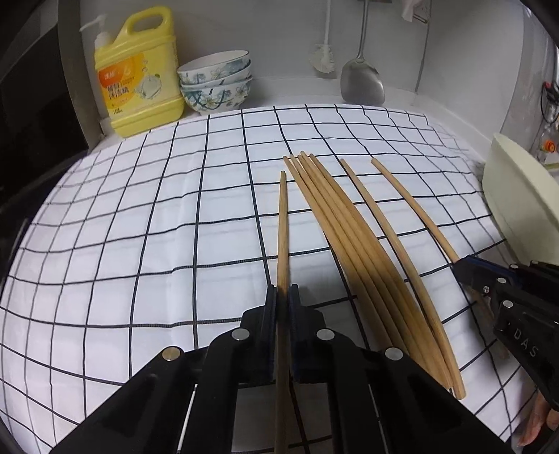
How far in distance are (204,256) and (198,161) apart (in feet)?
0.410

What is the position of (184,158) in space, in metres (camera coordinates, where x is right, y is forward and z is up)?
(-0.108, 0.229, 0.079)

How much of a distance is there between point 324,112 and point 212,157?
0.177 metres

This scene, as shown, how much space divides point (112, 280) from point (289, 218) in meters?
0.147

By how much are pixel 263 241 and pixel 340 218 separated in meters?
0.061

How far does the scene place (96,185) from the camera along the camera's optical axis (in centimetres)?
20.6

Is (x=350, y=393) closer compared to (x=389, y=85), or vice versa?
(x=350, y=393)

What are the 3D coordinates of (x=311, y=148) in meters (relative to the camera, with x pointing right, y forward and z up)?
(0.035, 0.239, 0.089)

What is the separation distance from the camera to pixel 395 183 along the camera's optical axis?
199mm

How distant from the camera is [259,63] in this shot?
338 mm

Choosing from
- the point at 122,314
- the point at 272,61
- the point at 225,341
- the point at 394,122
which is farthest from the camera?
the point at 272,61

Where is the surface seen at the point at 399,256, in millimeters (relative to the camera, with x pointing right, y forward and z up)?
(87, 143, -21)

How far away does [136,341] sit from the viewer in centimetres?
10.2

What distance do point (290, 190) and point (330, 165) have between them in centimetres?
6.0

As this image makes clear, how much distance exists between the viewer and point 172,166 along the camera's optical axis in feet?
0.719

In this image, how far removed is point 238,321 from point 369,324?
7.6cm

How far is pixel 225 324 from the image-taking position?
115 millimetres

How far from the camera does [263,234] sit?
0.158m

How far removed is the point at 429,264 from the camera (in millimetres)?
140

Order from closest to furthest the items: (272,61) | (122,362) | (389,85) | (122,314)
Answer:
1. (122,362)
2. (122,314)
3. (272,61)
4. (389,85)

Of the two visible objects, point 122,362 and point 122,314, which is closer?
point 122,362

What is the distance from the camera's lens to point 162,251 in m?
0.147

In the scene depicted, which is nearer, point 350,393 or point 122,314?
point 350,393
